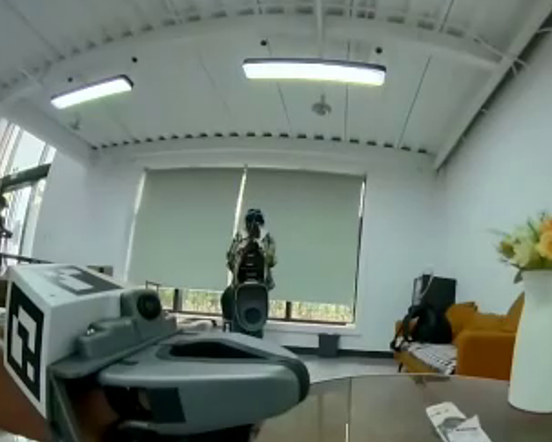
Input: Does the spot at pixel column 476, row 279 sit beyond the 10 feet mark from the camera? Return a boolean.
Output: false
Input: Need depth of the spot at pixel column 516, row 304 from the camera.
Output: 3.9 feet
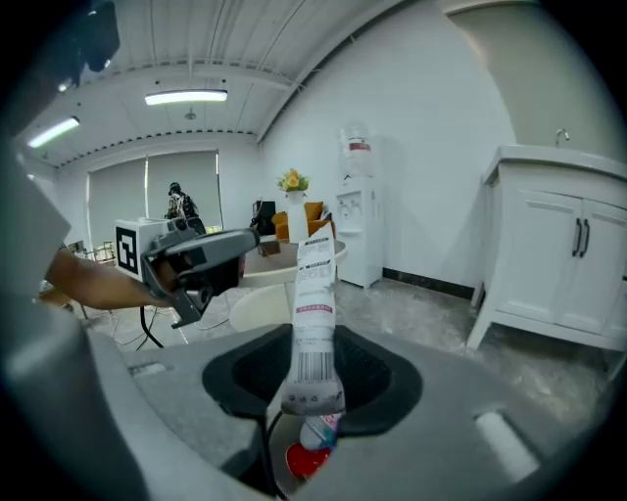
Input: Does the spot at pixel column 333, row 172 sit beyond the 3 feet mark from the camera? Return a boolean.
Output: true
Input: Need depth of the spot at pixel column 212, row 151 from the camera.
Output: 9.2 feet
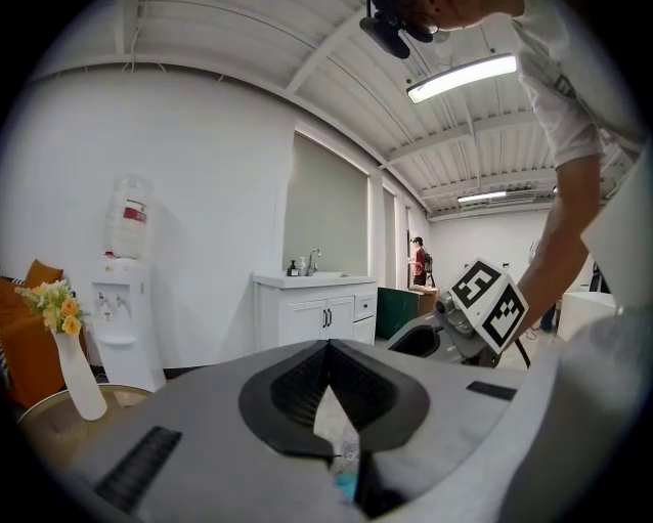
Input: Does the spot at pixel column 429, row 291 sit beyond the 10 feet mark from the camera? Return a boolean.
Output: false
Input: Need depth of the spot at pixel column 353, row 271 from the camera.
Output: 7.1 feet
